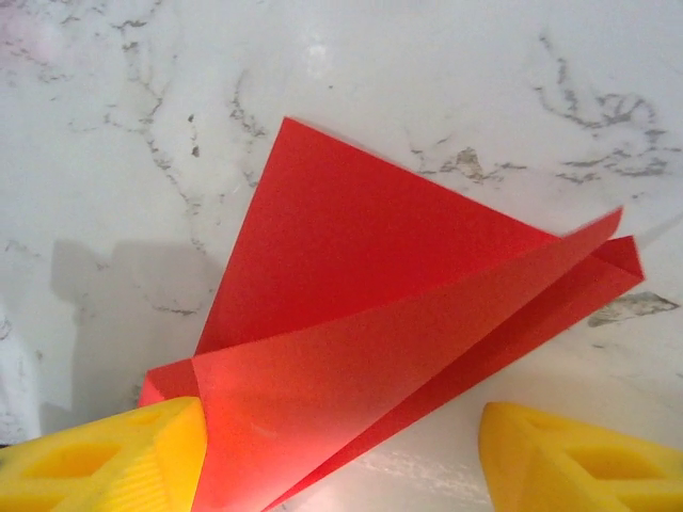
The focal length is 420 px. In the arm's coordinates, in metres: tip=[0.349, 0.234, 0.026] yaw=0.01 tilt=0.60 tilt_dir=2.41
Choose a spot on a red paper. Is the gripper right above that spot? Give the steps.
Red paper: pixel (378, 292)
Where the gripper would land: (343, 421)
Error right in the picture ≈ 0.004 m
Error up in the picture ≈ 0.028 m
Picture right, in the arm's axes = (cos(yaw), sin(yaw)) = (cos(0.01), sin(0.01)) = (1.000, 0.010)
Picture up, in the arm's axes = (-sin(yaw), cos(yaw)) = (-0.010, 1.000)
Move = error right × picture right + error up × picture up = 0.004 × (1.000, 0.010) + 0.028 × (-0.010, 1.000) = (0.004, 0.028) m
New position = tip + move = (0.349, 0.234) + (0.004, 0.028) = (0.353, 0.262) m
Distance to move = √(0.004² + 0.028²) = 0.028 m
Lined up (within 0.02 m)? 0.028 ≥ 0.02, so no
